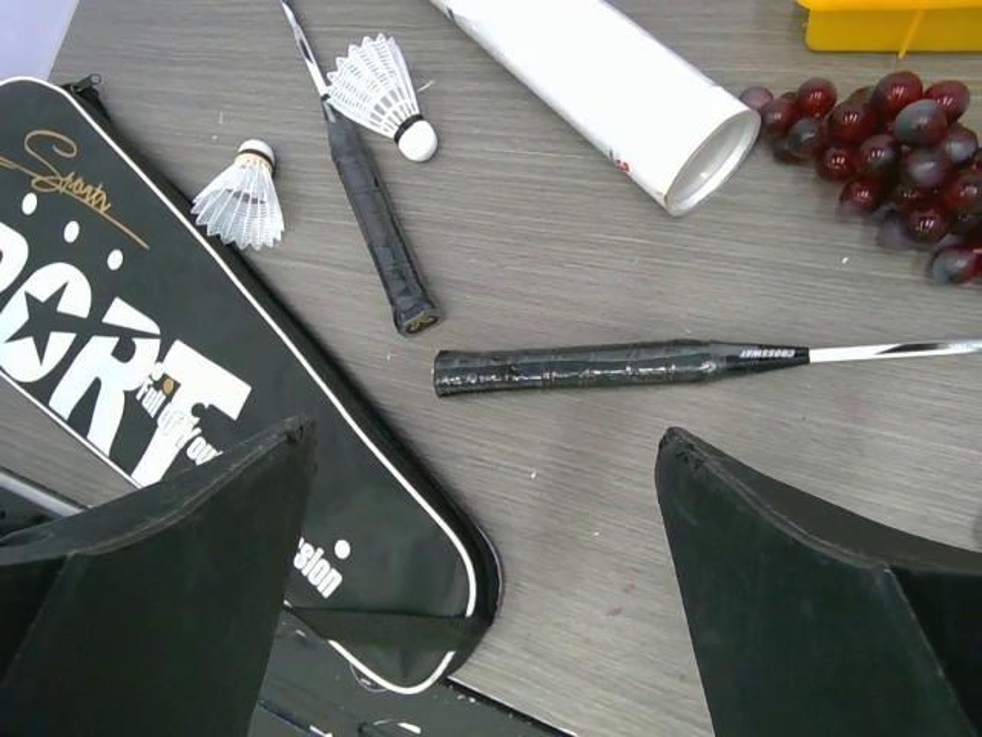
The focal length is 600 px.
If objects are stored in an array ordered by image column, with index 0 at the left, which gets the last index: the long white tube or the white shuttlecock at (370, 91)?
The long white tube.
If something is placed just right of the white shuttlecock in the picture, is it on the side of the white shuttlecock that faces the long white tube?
Yes.
